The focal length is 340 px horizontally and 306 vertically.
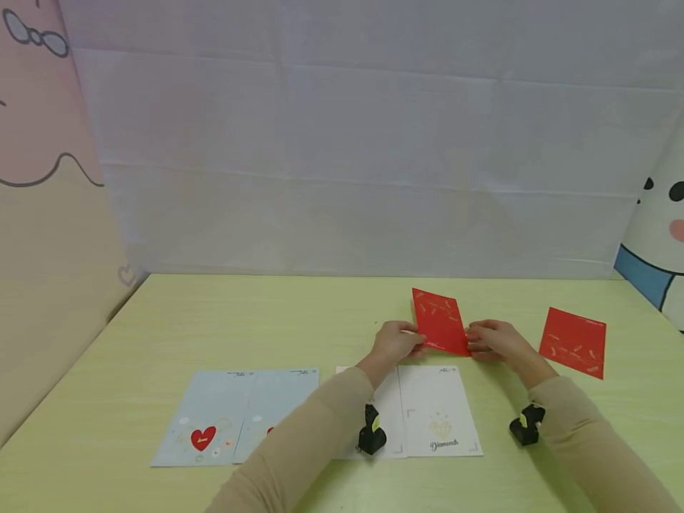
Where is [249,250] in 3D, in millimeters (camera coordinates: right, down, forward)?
(-169, -12, 645)

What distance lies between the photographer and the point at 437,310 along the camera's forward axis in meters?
0.59

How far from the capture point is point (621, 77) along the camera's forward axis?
50.4cm

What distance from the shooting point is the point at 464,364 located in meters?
0.51

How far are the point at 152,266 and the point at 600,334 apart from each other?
83.2cm

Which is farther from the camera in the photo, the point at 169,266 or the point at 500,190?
the point at 169,266

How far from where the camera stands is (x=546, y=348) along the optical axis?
535mm

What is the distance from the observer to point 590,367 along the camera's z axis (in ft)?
1.64

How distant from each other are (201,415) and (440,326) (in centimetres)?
37.5

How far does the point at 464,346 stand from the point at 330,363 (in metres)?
0.22

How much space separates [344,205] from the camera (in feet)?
1.94

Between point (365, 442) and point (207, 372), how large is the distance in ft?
0.86

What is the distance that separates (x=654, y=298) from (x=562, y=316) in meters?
0.20

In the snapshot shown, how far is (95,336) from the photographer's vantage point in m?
0.58

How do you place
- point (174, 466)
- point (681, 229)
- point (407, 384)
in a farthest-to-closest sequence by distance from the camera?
point (681, 229), point (407, 384), point (174, 466)

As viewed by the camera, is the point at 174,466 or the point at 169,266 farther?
the point at 169,266

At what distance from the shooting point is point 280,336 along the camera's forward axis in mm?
567

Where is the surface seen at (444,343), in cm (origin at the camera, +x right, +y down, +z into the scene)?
(16.4, 15.2, 52.9)

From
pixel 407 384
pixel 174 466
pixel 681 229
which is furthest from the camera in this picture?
pixel 681 229

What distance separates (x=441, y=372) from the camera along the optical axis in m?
0.51

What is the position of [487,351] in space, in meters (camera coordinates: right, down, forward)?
(0.233, 0.169, 0.528)

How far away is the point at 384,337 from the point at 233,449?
23.9 cm

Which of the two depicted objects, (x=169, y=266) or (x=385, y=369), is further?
(x=169, y=266)
